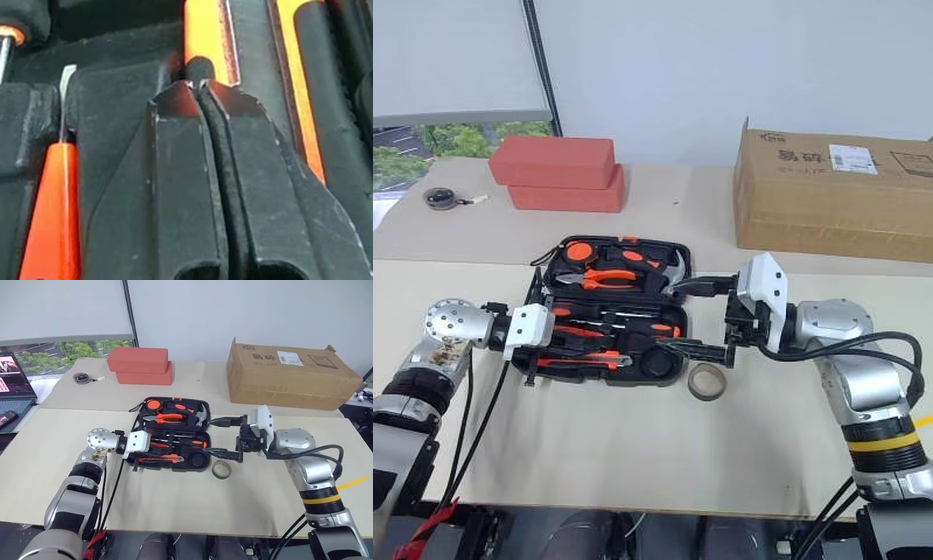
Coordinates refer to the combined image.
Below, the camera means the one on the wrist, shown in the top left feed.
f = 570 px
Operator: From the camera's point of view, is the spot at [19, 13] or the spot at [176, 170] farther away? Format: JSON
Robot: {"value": "spot at [19, 13]"}
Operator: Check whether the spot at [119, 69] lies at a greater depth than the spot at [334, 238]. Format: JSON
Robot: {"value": true}
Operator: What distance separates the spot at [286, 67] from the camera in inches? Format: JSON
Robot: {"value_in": 4.2}
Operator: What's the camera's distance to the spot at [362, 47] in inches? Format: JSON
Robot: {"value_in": 4.0}
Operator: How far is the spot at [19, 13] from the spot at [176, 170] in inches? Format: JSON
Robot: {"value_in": 3.1}
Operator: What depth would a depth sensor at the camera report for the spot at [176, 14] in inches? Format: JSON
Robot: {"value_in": 5.2}
